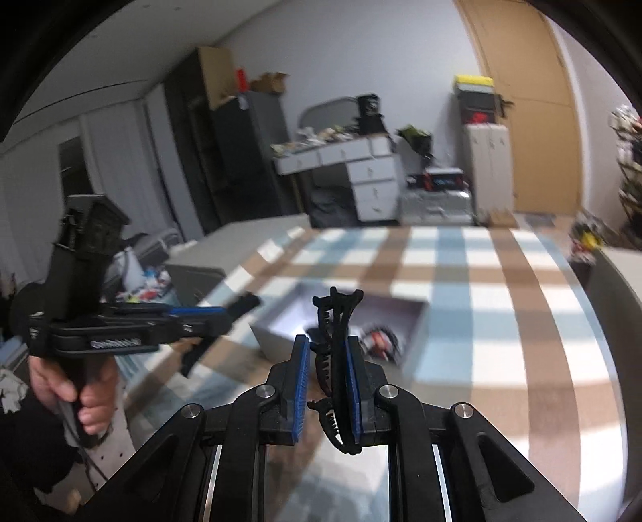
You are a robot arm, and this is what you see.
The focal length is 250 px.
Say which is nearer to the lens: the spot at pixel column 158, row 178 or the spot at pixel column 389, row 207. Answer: Closer: the spot at pixel column 389, row 207
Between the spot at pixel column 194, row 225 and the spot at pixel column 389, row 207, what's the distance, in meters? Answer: 2.36 m
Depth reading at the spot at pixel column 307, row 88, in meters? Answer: The spot at pixel column 307, row 88 sits about 1.80 m away.
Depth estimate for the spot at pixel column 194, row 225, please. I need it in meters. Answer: It's 2.75 m away.
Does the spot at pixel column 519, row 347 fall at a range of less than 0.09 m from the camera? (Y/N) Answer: N
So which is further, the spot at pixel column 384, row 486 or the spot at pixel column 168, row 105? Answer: I think the spot at pixel column 168, row 105.
